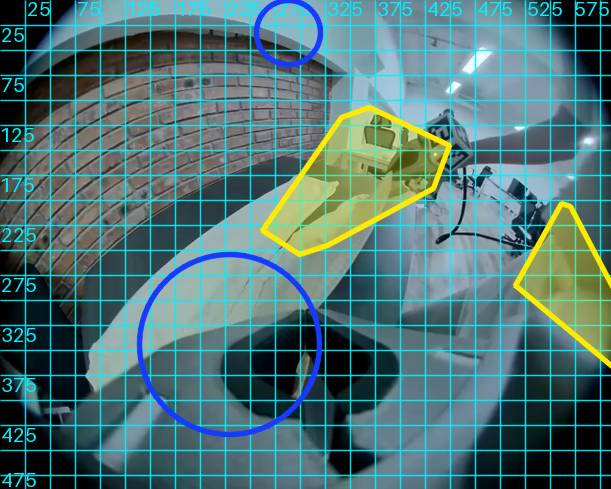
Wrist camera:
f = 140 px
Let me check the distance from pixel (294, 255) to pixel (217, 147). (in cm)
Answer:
approximately 62.4 cm
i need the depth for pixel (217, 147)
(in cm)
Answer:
approximately 51.2 cm
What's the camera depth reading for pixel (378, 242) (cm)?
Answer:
approximately 33.7 cm
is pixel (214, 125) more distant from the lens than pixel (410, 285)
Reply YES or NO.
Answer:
NO
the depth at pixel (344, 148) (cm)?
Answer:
approximately 115.9 cm
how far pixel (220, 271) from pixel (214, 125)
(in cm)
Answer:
approximately 62.8 cm
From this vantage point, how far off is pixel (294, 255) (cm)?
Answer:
approximately 30.3 cm
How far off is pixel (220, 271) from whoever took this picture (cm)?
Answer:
approximately 26.6 cm
